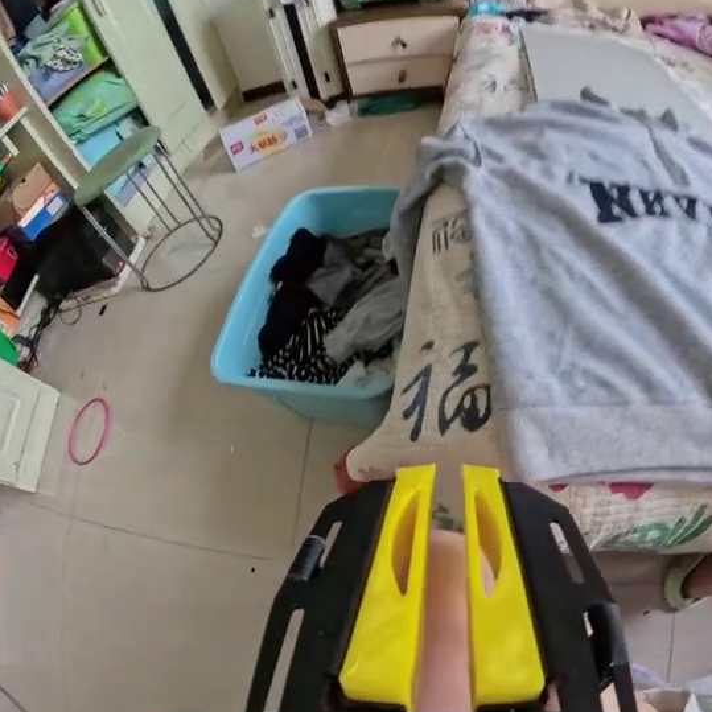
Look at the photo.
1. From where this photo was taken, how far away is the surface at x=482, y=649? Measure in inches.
The camera is 2.0 inches from the surface at x=482, y=649.
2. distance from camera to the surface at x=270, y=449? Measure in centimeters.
That's 93.4 centimeters.
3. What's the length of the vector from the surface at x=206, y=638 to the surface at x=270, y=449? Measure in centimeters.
The distance is about 51.9 centimeters.
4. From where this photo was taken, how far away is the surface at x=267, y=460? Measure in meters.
Its depth is about 0.920 meters.
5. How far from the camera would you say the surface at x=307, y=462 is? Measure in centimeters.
It's 88.8 centimeters away.
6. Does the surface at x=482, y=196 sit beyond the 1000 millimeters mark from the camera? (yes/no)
No
